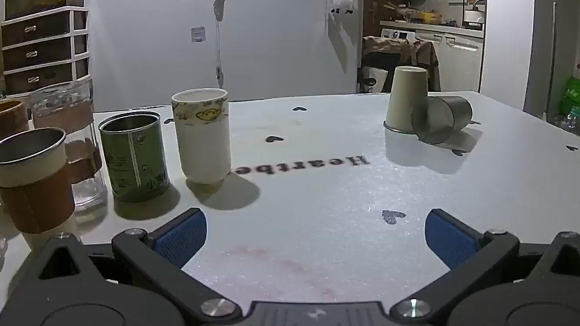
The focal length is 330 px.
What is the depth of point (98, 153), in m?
0.32
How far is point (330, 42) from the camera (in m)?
1.31
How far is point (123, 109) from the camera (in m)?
1.16
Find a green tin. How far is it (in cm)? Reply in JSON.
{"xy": [134, 157], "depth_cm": 30.3}
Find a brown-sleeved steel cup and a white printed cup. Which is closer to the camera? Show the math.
Brown-sleeved steel cup: pixel (32, 179), depth: about 17.8 cm
White printed cup: pixel (203, 137), depth: about 33.4 cm
Comparison: 17.8 < 33.4
Closer: brown-sleeved steel cup
